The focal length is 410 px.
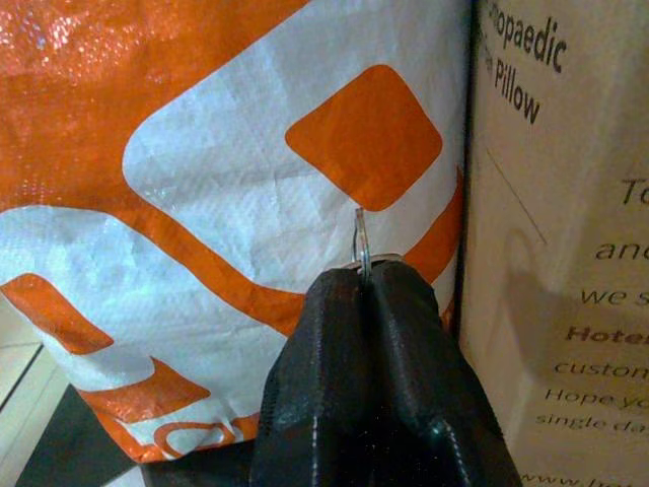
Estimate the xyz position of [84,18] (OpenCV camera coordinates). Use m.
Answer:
(-0.087, -0.081, 0.149)

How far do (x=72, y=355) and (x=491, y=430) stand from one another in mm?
269

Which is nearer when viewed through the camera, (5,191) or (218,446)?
(5,191)

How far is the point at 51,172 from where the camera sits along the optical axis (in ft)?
0.603

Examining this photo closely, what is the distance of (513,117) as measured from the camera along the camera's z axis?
0.136 meters

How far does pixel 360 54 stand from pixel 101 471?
36.8cm

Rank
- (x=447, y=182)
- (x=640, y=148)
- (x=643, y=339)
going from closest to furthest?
1. (x=640, y=148)
2. (x=643, y=339)
3. (x=447, y=182)

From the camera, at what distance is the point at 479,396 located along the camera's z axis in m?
0.062

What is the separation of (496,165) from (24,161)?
203 millimetres

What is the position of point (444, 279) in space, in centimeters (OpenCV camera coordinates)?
(7.4, 2.4, 25.0)

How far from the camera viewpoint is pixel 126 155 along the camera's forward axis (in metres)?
0.176

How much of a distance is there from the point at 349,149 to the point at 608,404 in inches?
5.24

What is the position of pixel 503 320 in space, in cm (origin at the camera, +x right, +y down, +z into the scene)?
(7.1, 3.2, 16.0)

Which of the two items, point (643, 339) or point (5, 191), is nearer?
point (643, 339)

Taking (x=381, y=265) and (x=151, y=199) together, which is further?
(x=151, y=199)

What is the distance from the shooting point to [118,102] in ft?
0.536

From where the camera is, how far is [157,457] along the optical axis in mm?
312

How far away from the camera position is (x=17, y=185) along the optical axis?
0.191m

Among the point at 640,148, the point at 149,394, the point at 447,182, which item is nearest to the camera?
the point at 640,148

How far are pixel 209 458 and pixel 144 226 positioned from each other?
221 mm

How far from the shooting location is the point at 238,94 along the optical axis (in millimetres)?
161

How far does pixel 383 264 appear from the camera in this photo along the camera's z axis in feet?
0.299

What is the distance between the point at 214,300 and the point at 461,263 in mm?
146
